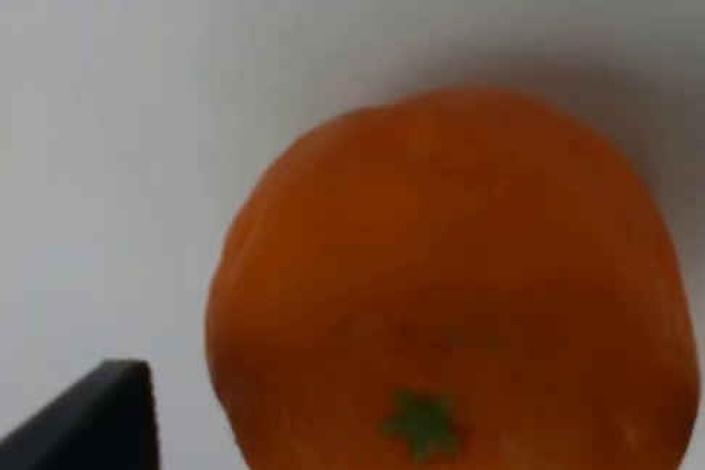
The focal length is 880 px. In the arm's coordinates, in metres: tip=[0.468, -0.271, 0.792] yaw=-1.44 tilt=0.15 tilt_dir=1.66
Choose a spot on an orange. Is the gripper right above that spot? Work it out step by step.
Orange: pixel (454, 306)
Where the gripper would land: (440, 396)
Error right in the image ≈ 0.002 m
Error up in the image ≈ 0.013 m
Image right, in the arm's axes = (cos(yaw), sin(yaw)) = (cos(-1.44), sin(-1.44)) = (0.130, -0.991)
Image up, in the arm's axes = (-sin(yaw), cos(yaw)) = (0.991, 0.130)
Move = error right * image right + error up * image up = 0.002 * (0.130, -0.991) + 0.013 * (0.991, 0.130) = (0.013, 0.000) m
New position = tip + move = (0.468, -0.271) + (0.013, 0.000) = (0.481, -0.271) m
Length of the move = sqrt(0.013^2 + 0.000^2) = 0.013 m
Lined up (within 0.02 m)? 0.013 < 0.02, so yes
